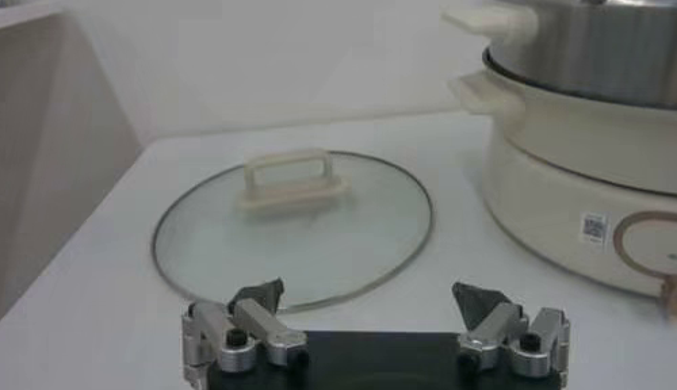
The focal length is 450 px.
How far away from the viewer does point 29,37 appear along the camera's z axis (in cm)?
61.0

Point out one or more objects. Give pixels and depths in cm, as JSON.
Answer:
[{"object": "cover", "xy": [293, 226], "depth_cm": 44.1}]

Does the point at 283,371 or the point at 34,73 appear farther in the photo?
the point at 34,73

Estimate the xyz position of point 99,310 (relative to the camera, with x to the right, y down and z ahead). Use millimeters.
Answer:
(-191, 92, 364)

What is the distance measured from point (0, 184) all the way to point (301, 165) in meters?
0.542

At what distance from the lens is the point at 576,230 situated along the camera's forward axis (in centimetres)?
32.1

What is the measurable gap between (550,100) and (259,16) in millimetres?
438

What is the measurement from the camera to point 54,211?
74.3 centimetres

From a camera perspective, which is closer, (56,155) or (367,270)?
(367,270)

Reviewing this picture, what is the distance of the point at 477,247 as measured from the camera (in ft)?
1.279

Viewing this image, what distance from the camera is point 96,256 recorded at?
0.427 metres

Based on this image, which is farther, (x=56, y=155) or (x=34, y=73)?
(x=56, y=155)

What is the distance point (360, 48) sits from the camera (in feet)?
2.064

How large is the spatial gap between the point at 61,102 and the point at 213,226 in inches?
15.15

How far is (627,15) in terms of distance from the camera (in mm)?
238

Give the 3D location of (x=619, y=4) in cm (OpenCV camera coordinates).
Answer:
(15.8, -10.7, 23.9)

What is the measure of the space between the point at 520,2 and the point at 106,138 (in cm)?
62.1

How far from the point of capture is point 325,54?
24.95 inches
